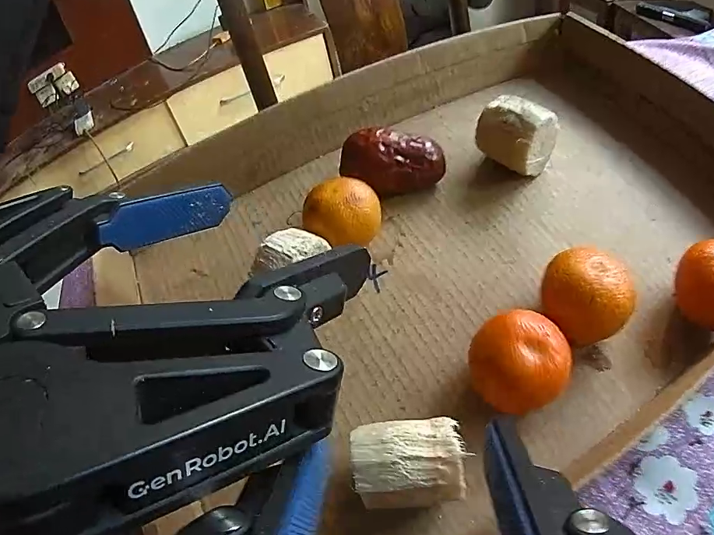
Query: To end up at the shallow cardboard tray at pixel (653,169), should the orange at pixel (519,352) be nudged left or right?
Result: right
Query: Hey, can you tell me whether the shallow cardboard tray at pixel (653,169) is closer to the camera or farther from it than the orange at pixel (519,352)?
Result: farther
Query: If the robot picked up the orange at pixel (519,352) and carried it over to the shallow cardboard tray at pixel (653,169), would it move up or down in the image?
Result: up
Query: Can you tell me if the orange at pixel (519,352) is narrow enough for a gripper that opens to 20mm?
Result: No.
